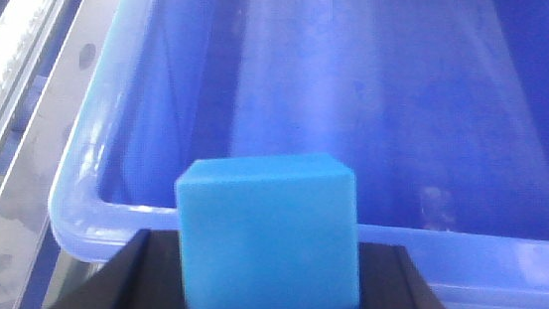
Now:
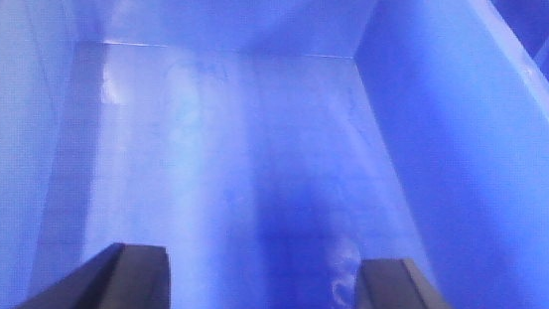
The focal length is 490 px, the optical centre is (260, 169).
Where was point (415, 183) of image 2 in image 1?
[541, 90]
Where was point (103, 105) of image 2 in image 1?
[249, 2]
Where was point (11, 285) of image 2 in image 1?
[186, 123]
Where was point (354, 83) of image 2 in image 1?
[485, 1]
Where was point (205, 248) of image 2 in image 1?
[336, 126]
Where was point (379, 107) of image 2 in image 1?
[510, 22]
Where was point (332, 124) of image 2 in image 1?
[459, 36]
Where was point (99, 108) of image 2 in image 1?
[246, 3]
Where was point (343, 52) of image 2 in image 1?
out of view
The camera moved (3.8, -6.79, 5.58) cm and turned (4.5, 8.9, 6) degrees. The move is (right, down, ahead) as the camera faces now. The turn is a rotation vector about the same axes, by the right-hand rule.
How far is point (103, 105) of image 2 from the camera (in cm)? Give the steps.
Same point in image 1: (249, 2)
Lens distortion: small
Corrected for the turn = (249, 2) rotated by (-4.5, -8.9, -6) degrees = (158, 47)
Disparity in y = 47 - 105 = -58 px
Pixels from centre = 47 - 169 = -122 px
Depth = (focal length * move down - pixels from centre * move ahead) / disparity = (490 * (-6.79) - (-122) * 5.58) / (-58) = (-3327.1 - (-680.76)) / (-58) = -2646.34 / (-58) = 45.6 cm
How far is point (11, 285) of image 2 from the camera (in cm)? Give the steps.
Same point in image 1: (186, 123)
Lens distortion: small
Corrected for the turn = (186, 123) rotated by (-4.5, -8.9, -6) degrees = (104, 173)
Disparity in y = 173 - 285 = -112 px
Pixels from centre = 173 - 169 = 4 px
Depth = (focal length * move down - pixels from centre * move ahead) / disparity = (490 * (-6.79) - 4 * 5.58) / (-112) = (-3327.1 - 22.32) / (-112) = -3349.42 / (-112) = 29.9 cm
